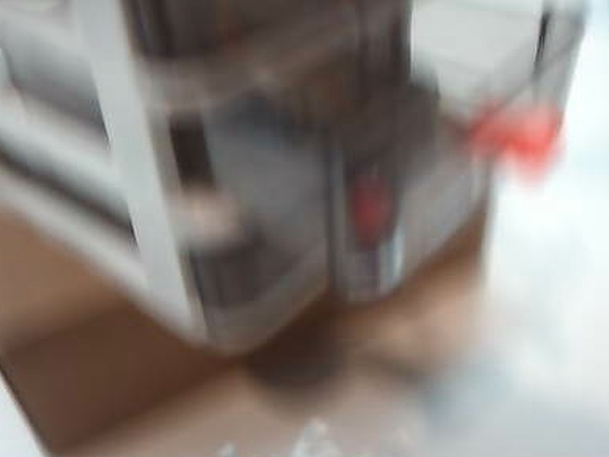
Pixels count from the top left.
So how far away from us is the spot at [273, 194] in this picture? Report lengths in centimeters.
23.6
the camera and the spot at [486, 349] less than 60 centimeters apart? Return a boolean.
True
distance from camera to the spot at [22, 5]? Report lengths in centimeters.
21.2
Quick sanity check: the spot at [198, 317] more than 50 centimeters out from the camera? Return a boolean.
False
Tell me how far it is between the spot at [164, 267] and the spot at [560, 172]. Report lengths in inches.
12.3
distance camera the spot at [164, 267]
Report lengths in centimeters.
23.8
